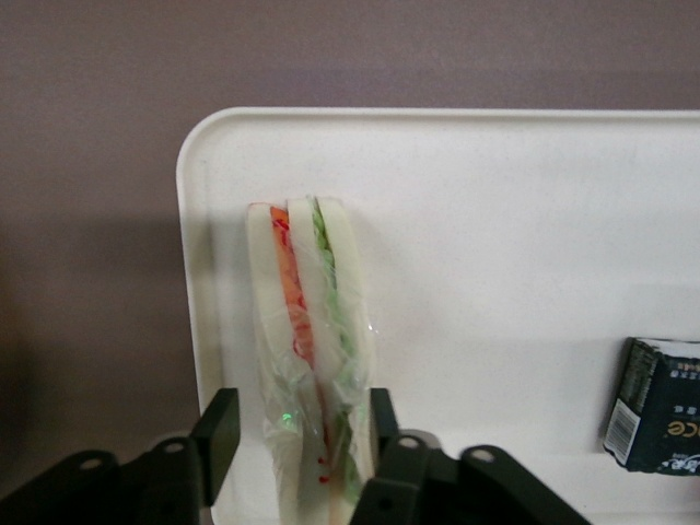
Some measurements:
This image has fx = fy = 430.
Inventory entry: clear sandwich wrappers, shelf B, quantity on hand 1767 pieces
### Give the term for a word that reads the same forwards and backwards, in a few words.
a palindrome

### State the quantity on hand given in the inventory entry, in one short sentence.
The quantity on hand is 1767 pieces.

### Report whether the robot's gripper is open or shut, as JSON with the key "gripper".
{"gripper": "open"}

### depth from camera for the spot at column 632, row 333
243 mm

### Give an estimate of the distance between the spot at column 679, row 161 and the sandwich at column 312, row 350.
211 mm

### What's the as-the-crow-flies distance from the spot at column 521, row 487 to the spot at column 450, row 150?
161 mm

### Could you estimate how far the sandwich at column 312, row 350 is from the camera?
169 mm

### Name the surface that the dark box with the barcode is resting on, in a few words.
a white tray

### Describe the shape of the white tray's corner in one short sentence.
The tray's corner is rounded.

